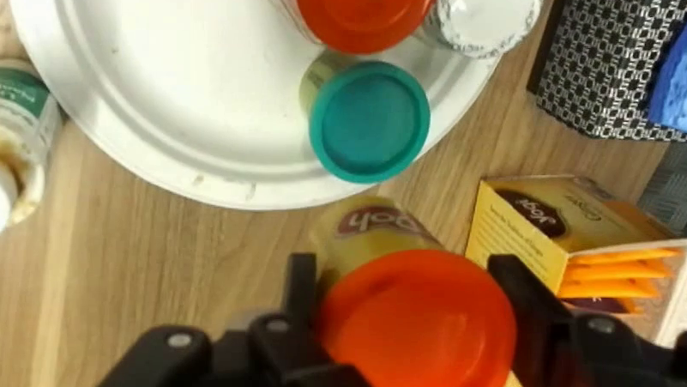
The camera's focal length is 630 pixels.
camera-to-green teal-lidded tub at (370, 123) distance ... 26 centimetres.
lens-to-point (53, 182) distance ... 29 centimetres.
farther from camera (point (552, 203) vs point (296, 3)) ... Point (552, 203).
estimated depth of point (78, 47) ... 25 centimetres.
